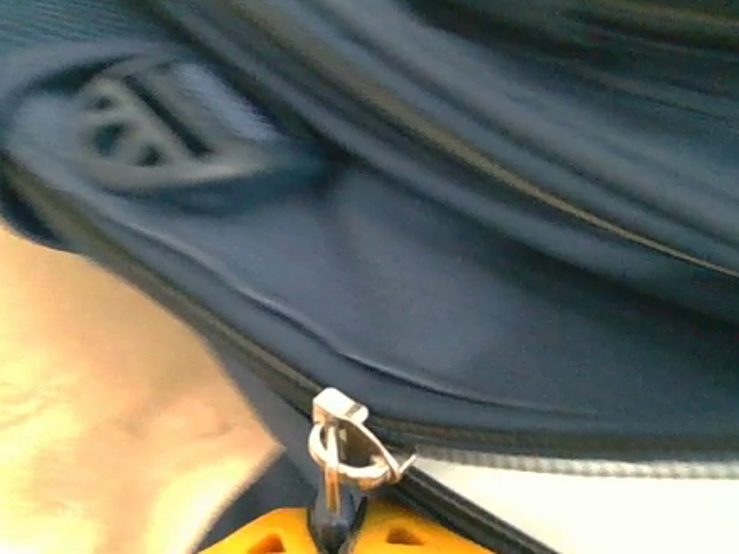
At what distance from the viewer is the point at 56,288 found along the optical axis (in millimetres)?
196

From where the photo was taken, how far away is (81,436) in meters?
0.19

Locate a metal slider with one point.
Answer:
[344,443]

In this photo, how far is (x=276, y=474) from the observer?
7.84 inches

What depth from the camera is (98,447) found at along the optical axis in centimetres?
18.8

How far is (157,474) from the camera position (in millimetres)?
192

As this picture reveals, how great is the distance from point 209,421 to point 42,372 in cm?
5.2

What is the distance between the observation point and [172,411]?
198mm

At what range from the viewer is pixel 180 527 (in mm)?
190

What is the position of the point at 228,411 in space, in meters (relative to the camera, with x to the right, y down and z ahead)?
(-0.045, 0.043, 0.204)

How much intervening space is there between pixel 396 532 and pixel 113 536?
5.29 inches

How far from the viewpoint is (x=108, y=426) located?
19.0 cm

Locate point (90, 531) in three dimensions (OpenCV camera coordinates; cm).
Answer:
(-8.0, 7.3, 18.1)

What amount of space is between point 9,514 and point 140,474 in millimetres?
37
